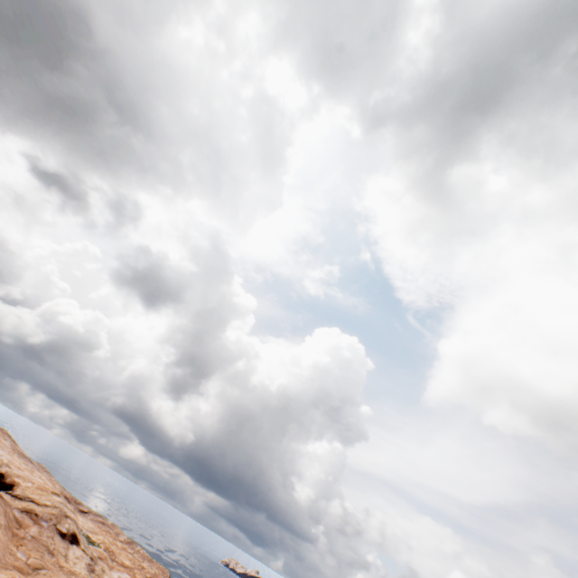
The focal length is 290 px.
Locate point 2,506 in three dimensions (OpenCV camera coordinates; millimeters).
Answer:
(-23316, 17662, 23500)

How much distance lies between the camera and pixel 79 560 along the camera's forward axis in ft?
88.6

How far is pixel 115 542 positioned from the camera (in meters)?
44.5

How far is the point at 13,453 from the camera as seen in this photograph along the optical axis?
41.7 metres

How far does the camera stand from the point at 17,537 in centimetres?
2370

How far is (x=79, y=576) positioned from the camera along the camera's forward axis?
24.9m

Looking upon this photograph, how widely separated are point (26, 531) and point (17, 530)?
853 millimetres

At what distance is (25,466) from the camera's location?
41.2 meters

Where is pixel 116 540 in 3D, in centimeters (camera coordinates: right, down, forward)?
(-2699, 3925, 4509)

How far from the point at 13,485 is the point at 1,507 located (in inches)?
323

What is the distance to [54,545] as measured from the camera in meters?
25.8

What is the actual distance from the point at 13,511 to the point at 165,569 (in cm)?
3456

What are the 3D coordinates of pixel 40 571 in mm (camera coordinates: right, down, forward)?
(-19425, 22034, 22562)

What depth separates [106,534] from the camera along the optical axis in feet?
147

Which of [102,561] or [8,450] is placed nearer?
[102,561]

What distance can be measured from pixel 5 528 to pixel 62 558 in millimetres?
6062

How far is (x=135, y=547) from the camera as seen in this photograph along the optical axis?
154ft

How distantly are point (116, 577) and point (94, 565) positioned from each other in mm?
12552

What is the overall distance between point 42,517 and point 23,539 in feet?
9.85
